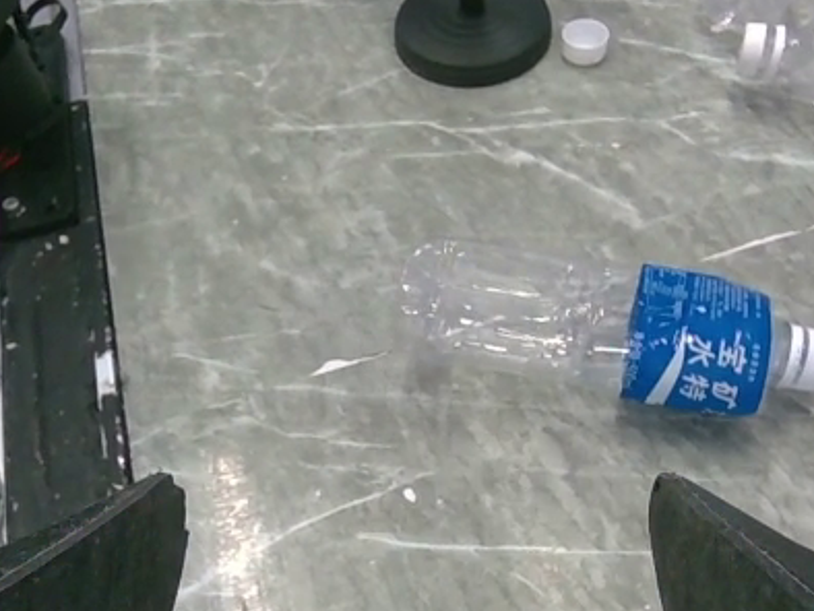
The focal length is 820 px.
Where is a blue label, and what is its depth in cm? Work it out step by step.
Location: (701, 329)
Edges: (628, 331), (769, 353)
Size in the image = √((769 - 628)² + (353 - 331)²) = 143 px
Physical size ≈ 6.4 cm
Depth = focal length · physical size / size in the image = 820 · 6.4 / 143 = 36.7 cm
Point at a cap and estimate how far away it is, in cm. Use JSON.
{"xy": [810, 360], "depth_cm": 38.1}
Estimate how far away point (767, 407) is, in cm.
41.3
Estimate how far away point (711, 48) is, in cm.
54.8
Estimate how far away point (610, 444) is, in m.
0.409
